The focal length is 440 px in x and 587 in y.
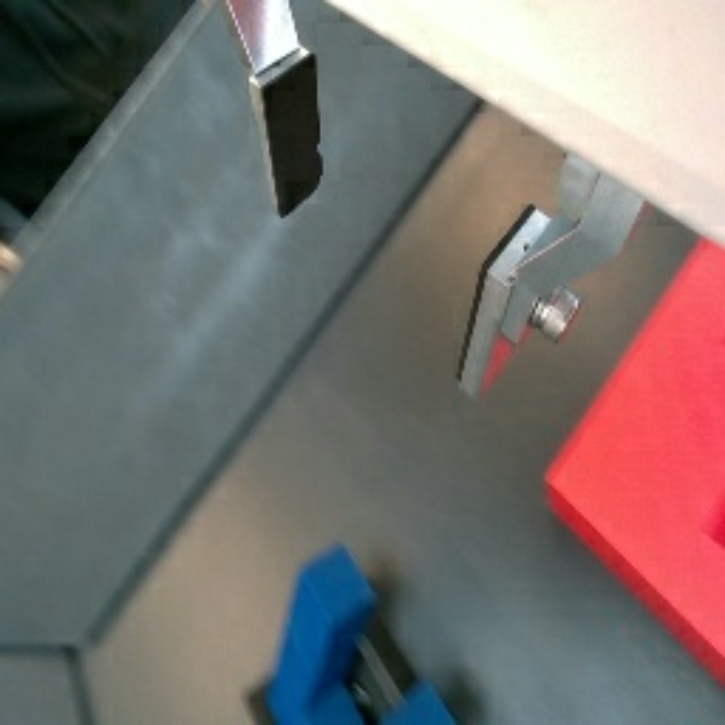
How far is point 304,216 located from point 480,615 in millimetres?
274

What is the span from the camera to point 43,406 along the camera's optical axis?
1.212ft

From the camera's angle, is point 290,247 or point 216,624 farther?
point 290,247

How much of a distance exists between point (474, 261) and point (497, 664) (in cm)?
22.0

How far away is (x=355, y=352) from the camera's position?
378 millimetres

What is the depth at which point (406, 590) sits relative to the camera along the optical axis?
300mm

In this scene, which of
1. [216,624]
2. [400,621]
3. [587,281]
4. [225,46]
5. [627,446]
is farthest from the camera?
[225,46]

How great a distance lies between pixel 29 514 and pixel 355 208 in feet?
1.128

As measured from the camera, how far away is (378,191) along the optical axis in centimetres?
39.8

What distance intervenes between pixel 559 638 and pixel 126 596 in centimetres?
35.4

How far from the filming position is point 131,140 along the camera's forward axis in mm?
366

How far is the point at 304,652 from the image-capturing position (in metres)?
0.239

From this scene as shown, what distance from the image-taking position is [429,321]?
0.359m

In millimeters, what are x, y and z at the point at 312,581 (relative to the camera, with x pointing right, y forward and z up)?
(-22, 231, -87)

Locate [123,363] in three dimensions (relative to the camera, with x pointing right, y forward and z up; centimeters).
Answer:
(-19.9, 37.7, -0.1)

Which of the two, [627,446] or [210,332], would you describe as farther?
[210,332]

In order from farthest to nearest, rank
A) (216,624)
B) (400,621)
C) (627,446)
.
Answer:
(216,624) → (400,621) → (627,446)

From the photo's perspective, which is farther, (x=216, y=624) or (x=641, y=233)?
(x=216, y=624)

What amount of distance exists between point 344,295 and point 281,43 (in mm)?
267

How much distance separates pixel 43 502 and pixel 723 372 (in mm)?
485

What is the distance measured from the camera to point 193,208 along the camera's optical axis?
0.377 meters

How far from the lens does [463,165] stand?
15.58 inches

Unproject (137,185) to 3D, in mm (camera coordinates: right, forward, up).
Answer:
(-183, 369, 112)
